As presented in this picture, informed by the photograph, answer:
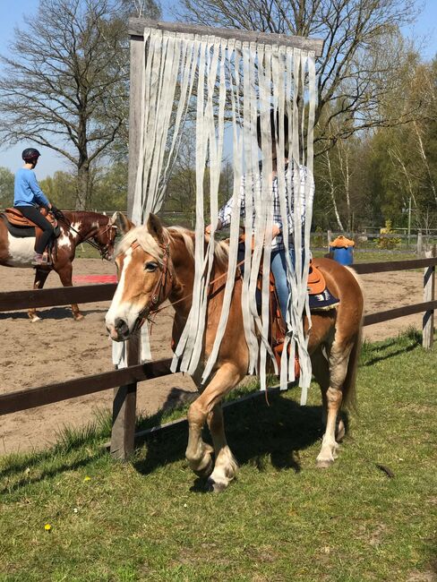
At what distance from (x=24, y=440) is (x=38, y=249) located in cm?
573

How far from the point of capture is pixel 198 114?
3.64 metres

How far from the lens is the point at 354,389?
4.99 meters

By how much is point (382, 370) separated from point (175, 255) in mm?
4456

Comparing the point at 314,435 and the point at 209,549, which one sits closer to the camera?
the point at 209,549

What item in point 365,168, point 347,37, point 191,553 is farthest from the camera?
point 365,168

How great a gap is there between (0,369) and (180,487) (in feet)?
11.4

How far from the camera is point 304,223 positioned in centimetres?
390

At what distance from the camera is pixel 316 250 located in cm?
2598

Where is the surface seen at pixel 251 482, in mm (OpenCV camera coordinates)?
(235, 1374, 4012)

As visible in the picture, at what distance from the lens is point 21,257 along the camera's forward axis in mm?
9906

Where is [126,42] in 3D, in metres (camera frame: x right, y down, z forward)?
(-4.99, -13.51, 30.36)

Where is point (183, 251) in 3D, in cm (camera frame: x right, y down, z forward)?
(-23, -26, 358)

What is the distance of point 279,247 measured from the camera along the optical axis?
12.9ft

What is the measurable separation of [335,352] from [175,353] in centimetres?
173

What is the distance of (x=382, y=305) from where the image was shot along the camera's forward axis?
37.4ft

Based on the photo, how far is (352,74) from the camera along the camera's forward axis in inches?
822

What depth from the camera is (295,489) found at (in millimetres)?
3896

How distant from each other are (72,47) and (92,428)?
100 feet

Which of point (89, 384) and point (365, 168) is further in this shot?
point (365, 168)

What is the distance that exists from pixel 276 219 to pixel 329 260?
143 cm

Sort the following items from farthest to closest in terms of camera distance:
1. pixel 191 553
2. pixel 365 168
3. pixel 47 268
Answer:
1. pixel 365 168
2. pixel 47 268
3. pixel 191 553

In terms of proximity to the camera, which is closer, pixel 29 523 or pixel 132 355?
pixel 29 523
